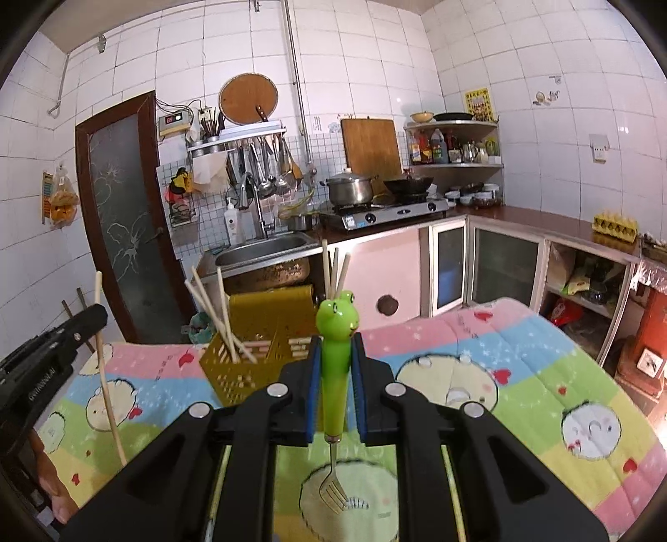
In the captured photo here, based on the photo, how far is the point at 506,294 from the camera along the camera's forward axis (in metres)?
1.294

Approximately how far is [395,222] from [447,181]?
101.5 centimetres

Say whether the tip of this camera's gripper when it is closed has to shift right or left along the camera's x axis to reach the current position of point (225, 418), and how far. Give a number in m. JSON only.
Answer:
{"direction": "left", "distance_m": 0.035}

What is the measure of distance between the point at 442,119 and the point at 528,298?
1382mm

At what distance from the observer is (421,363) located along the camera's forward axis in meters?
0.356

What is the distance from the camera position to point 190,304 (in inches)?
59.41

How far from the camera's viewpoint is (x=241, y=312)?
0.302m

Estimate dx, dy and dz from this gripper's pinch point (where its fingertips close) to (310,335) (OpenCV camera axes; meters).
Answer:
(-0.031, 0.040, 0.184)

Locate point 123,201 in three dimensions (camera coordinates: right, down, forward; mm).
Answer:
(-1325, -449, 1159)

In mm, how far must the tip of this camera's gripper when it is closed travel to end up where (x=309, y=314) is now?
176

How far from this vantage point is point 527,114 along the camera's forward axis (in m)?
1.144

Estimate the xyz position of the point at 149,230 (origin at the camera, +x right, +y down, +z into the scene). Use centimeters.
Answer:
(-115.4, -27.0, 128.6)

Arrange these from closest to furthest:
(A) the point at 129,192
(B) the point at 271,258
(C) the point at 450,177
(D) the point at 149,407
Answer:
(D) the point at 149,407
(B) the point at 271,258
(A) the point at 129,192
(C) the point at 450,177

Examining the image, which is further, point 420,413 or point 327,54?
point 327,54

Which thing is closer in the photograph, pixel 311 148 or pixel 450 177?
pixel 311 148

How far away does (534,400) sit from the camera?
22.7 centimetres

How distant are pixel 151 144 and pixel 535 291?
2.354 m

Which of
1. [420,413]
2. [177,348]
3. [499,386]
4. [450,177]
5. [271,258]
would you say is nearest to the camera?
[420,413]

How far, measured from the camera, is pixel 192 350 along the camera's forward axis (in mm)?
459

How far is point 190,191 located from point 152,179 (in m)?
0.305

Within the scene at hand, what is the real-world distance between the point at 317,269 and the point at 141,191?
1211 mm

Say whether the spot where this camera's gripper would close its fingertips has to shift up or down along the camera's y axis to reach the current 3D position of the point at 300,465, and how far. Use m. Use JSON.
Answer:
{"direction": "down", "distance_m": 0.184}

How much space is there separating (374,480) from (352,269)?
3.618 ft

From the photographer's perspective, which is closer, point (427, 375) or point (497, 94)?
point (427, 375)

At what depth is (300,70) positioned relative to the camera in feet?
4.307

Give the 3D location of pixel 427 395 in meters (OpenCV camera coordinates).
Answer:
(0.124, 0.162, 0.299)

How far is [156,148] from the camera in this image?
1140 millimetres
